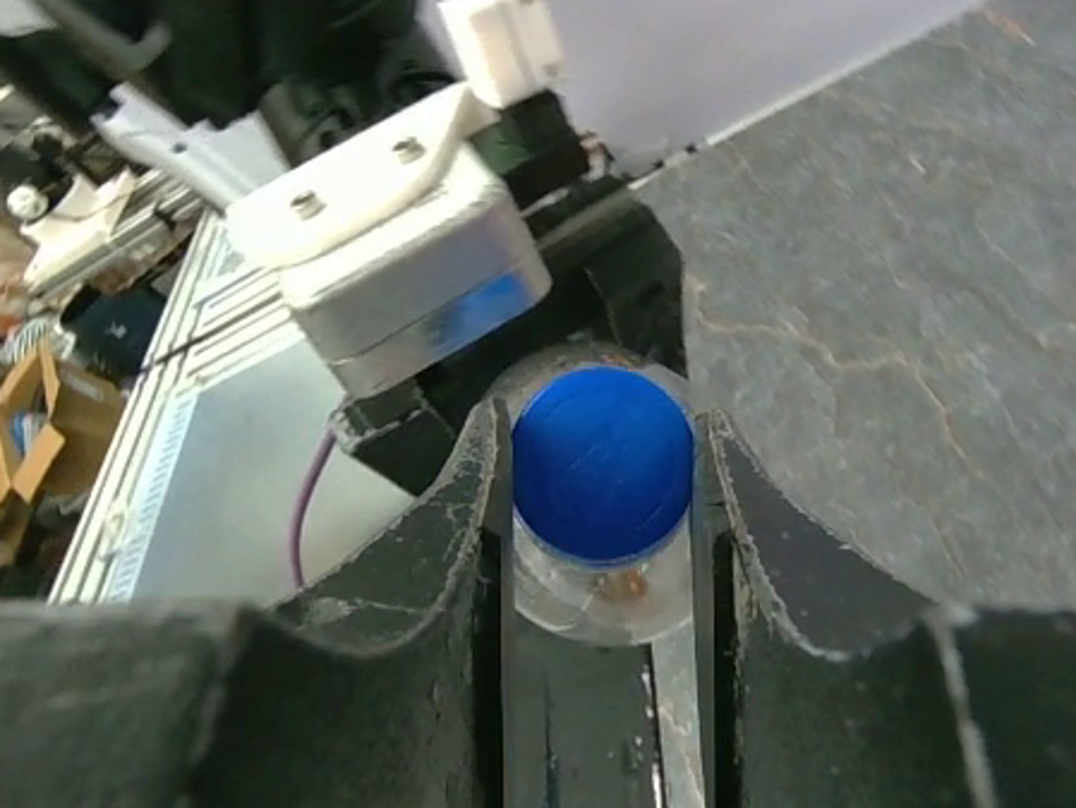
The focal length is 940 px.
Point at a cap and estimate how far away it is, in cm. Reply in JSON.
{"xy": [605, 447], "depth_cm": 14.2}
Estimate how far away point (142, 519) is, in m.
0.835
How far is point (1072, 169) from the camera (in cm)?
54.0
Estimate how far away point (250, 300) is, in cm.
99.5
